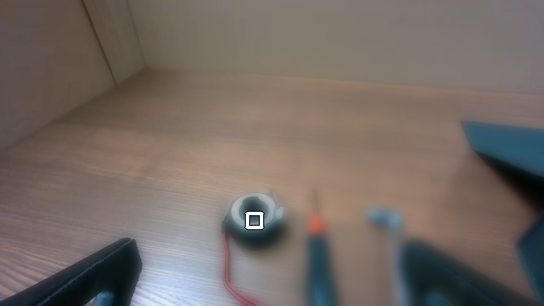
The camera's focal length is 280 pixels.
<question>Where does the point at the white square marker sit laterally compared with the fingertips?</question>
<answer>left 0.018 m</answer>
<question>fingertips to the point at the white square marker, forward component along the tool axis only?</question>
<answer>0.139 m</answer>
